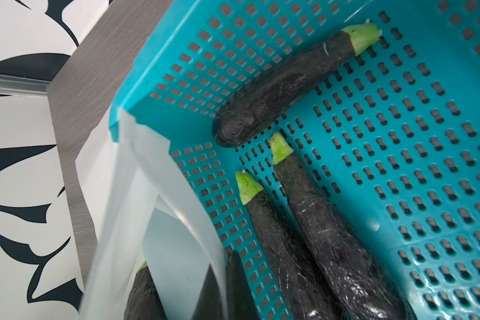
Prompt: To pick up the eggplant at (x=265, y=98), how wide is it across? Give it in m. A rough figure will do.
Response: 0.03 m

